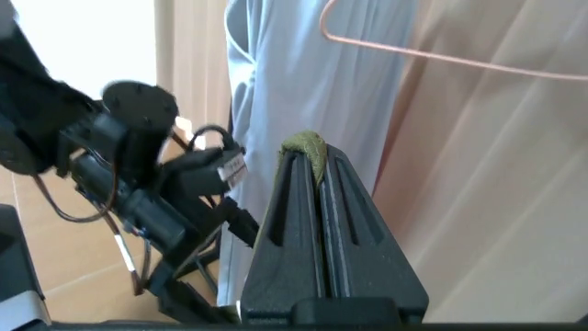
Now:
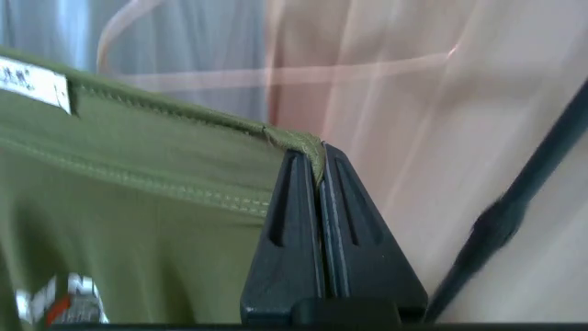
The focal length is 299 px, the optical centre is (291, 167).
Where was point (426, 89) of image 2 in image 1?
out of view
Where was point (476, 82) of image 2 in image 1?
out of view
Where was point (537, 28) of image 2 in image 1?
out of view
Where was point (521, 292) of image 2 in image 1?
out of view
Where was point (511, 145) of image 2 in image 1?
out of view
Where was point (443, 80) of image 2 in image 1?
out of view
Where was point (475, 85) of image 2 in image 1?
out of view
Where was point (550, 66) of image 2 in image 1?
out of view
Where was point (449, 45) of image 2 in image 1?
out of view
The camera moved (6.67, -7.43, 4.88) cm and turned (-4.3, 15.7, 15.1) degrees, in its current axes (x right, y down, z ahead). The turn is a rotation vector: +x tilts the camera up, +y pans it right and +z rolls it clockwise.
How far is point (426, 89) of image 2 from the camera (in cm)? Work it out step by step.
Match in image 1: out of view, so can't triangulate
Depth by eye ≈ 45.3 cm
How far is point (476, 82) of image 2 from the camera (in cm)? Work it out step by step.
Match in image 1: out of view, so can't triangulate
Depth by eye ≈ 42.5 cm
